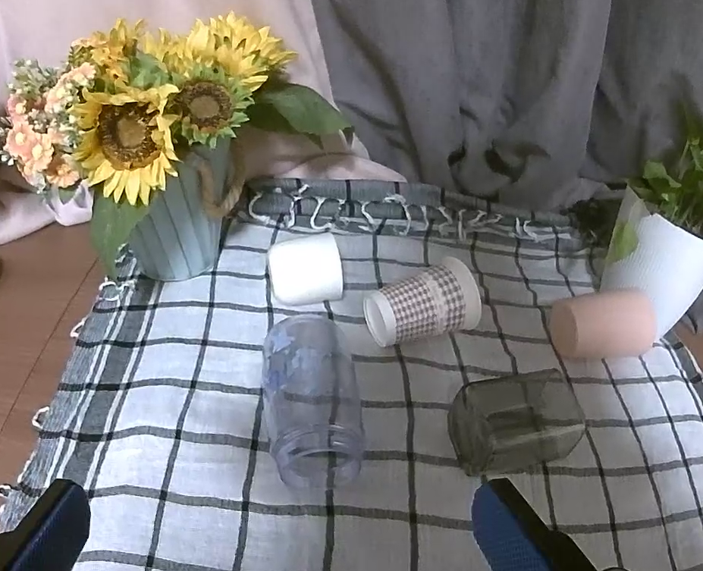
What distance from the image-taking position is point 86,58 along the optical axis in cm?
30.8

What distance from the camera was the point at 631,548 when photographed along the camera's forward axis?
0.286 metres

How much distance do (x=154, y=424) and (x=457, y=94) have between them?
472mm

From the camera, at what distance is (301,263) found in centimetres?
43.9

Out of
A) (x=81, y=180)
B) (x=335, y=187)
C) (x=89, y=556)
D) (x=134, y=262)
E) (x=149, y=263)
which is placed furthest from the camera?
(x=335, y=187)

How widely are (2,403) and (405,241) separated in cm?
48.5

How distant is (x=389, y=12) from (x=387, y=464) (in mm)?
442

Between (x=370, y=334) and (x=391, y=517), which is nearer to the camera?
(x=391, y=517)

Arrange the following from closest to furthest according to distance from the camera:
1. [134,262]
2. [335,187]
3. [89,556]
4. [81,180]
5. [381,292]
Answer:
1. [89,556]
2. [81,180]
3. [381,292]
4. [134,262]
5. [335,187]

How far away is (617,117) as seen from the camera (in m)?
0.529

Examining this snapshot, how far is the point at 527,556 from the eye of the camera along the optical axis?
0.077 metres

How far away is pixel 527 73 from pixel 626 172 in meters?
0.236

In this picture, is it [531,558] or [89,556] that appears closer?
[531,558]

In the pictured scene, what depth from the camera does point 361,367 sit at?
0.414 metres

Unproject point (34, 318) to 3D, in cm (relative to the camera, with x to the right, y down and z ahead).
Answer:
(-34.5, 2.7, 42.7)

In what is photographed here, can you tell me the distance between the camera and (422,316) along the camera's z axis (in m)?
0.413

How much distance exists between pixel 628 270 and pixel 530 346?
0.516 ft

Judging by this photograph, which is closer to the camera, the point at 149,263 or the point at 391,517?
the point at 391,517

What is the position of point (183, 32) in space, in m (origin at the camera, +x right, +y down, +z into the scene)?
(-0.176, -0.295, 0.452)

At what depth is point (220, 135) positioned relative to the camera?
0.330 m

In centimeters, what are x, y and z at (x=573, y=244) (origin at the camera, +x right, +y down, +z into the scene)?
(31.4, -6.5, 60.7)

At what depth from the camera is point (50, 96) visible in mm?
292

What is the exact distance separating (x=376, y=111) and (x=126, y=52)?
1.108 feet
